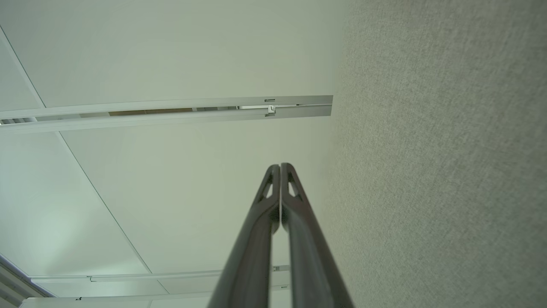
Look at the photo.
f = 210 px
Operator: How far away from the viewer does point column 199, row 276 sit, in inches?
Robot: Somewhere near 49.6in.
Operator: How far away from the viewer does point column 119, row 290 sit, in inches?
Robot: Somewhere near 51.6in.
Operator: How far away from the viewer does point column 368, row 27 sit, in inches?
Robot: Somewhere near 9.9in.
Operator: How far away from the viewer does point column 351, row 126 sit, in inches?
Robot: Somewhere near 11.9in.
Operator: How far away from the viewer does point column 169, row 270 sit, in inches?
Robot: Somewhere near 47.4in.
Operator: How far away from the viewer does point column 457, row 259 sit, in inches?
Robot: Somewhere near 5.6in.
